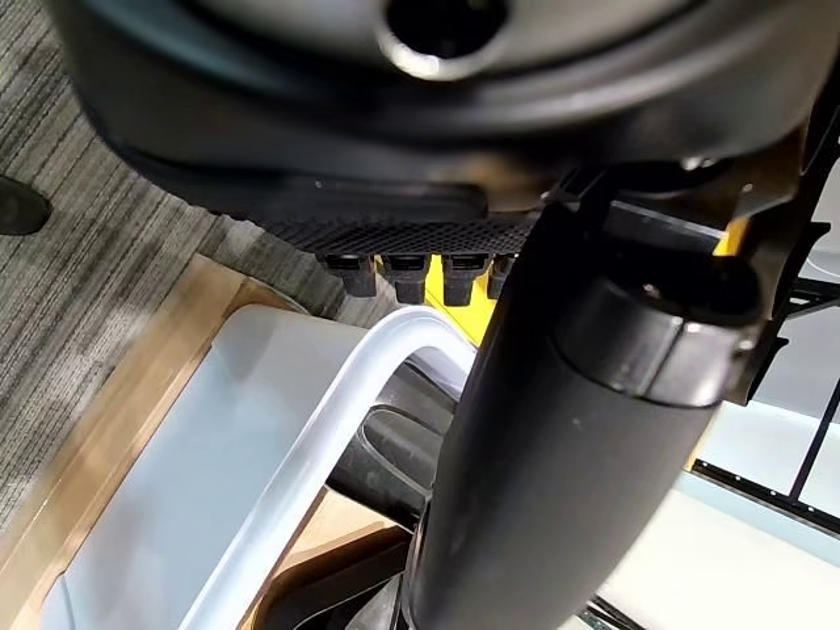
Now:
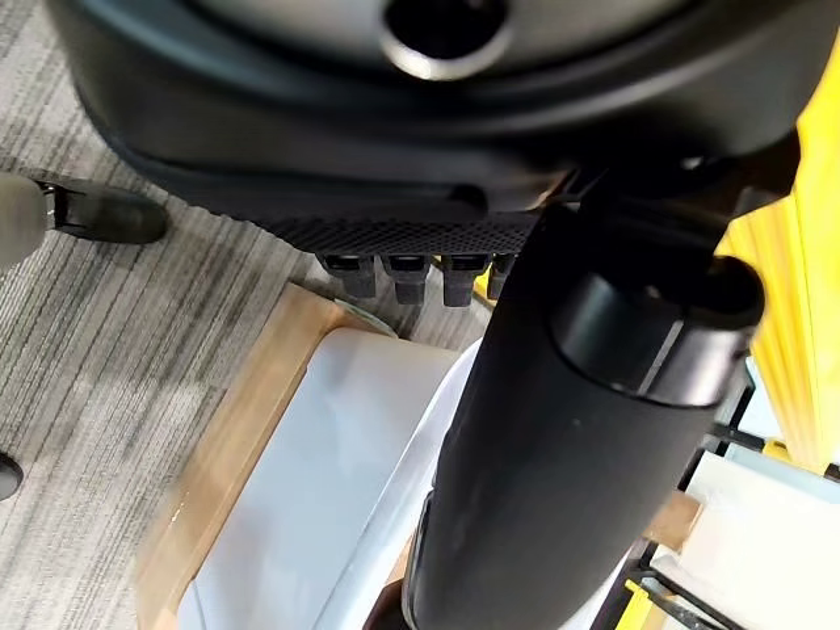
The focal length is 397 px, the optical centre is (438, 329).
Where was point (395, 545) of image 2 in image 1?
[288, 519]
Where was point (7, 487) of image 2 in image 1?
out of view
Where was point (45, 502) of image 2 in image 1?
out of view
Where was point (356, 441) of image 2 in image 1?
[258, 419]
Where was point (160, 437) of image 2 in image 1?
[29, 416]
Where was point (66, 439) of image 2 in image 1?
out of view
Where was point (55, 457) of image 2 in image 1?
out of view
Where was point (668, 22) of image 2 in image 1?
on the gripper
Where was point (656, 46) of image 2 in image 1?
on the gripper
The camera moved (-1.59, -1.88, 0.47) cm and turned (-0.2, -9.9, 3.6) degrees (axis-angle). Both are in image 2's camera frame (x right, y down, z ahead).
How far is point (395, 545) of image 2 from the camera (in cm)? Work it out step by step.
In image 1: (288, 519)
Lens distortion: small
With the camera's turn undone = (288, 519) rotated by (0.2, 9.9, -3.6) degrees = (374, 515)
Shift in y = 515 - 545 = -30 px
Pixels from centre = 515 - 329 = 186 px
Depth = (focal length * move down - pixels from centre * move ahead) / shift = (397 * (-1.88) - 186 * 0.47) / (-30) = (-746.36 - 87.42) / (-30) = -833.78 / (-30) = 27.8 cm
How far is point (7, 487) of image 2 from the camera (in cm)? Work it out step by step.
In image 1: out of view, so can't triangulate
Depth by eye ~ 49.0 cm
